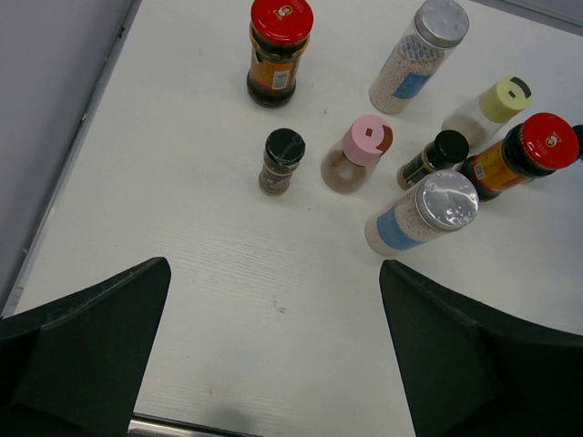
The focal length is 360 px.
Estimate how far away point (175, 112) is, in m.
0.461
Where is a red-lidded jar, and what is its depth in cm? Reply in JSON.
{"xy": [282, 23], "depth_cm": 35.5}
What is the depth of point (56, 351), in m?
0.077
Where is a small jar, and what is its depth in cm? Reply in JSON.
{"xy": [349, 164], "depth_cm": 40.3}
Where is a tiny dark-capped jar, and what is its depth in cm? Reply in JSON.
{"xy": [448, 149], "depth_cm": 38.4}
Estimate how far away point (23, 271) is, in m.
0.406
